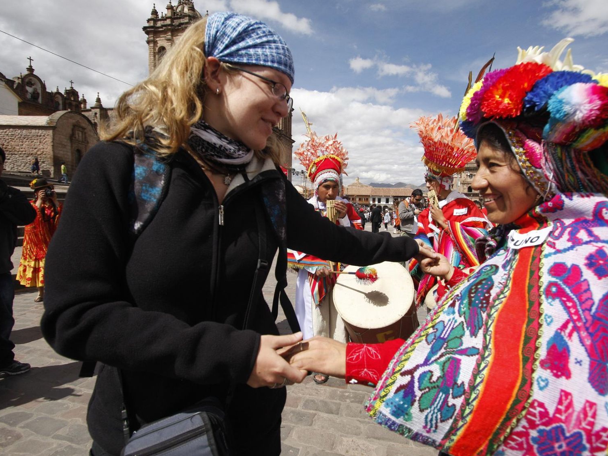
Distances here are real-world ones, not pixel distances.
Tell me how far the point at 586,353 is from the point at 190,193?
48.3 inches

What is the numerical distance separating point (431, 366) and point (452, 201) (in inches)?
153

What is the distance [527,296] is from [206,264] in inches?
38.5

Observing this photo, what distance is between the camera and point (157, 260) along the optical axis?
1.16 meters

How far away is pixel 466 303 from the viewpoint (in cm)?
115

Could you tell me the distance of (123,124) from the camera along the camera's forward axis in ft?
4.29

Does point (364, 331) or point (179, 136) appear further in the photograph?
point (364, 331)

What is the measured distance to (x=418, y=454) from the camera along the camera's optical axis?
2.76 m

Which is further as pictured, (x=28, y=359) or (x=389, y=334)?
(x=28, y=359)

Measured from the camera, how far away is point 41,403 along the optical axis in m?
3.62

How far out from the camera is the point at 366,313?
133 inches

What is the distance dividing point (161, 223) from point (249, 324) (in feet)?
1.51

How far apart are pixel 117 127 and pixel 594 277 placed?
60.9 inches

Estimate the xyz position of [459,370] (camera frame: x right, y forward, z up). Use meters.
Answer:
(0.45, 1.05, -0.41)

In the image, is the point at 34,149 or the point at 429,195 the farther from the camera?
the point at 34,149

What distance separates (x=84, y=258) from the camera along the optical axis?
42.2 inches

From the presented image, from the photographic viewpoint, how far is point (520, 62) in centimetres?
147

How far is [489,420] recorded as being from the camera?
0.99m

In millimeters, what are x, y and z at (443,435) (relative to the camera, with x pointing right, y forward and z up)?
(396, 1033, -588)

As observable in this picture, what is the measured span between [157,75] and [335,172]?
12.9ft

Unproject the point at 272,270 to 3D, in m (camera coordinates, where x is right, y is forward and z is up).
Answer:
(-0.87, 10.66, -1.21)

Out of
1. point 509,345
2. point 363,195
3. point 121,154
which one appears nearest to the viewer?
point 509,345

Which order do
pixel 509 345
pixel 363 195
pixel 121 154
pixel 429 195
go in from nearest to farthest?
1. pixel 509 345
2. pixel 121 154
3. pixel 429 195
4. pixel 363 195
